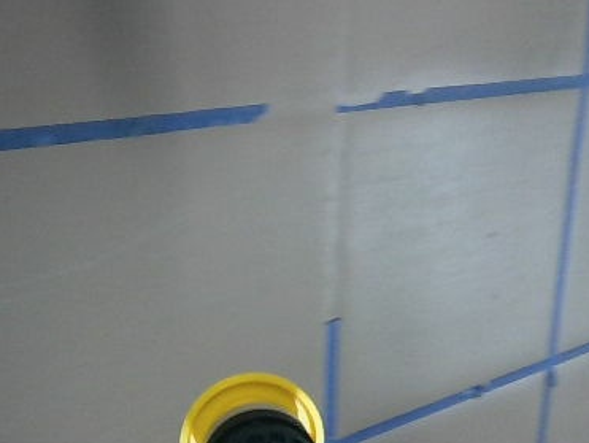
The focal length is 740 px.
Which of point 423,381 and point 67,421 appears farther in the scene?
point 423,381

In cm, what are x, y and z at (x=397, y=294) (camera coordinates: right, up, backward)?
(7.3, -5.2, -53.2)

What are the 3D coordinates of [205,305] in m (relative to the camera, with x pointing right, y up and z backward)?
(-0.053, -0.050, -0.435)

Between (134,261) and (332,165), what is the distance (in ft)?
0.477

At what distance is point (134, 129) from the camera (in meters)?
0.387

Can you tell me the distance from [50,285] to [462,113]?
313 millimetres

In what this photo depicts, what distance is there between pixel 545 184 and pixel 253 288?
0.281 m

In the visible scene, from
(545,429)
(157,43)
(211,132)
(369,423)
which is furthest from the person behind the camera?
(545,429)

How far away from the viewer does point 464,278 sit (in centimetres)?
57.1

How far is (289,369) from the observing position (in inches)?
19.08

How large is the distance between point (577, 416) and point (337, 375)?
1.031 ft

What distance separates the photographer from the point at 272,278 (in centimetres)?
46.2

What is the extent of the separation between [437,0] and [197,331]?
0.266 m

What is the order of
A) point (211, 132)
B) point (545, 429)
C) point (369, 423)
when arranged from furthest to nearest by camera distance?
point (545, 429), point (369, 423), point (211, 132)

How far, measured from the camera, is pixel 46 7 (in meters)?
0.349

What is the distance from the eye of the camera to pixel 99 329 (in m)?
0.396

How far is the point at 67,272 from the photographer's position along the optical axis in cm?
37.9

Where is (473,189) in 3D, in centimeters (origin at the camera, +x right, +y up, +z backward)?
(13.2, 2.3, -55.8)

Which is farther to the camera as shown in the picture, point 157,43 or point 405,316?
point 405,316

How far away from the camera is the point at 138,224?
1.310 feet

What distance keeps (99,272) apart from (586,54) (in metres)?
0.426

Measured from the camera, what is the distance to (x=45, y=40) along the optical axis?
13.82 inches

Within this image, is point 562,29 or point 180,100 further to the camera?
point 562,29
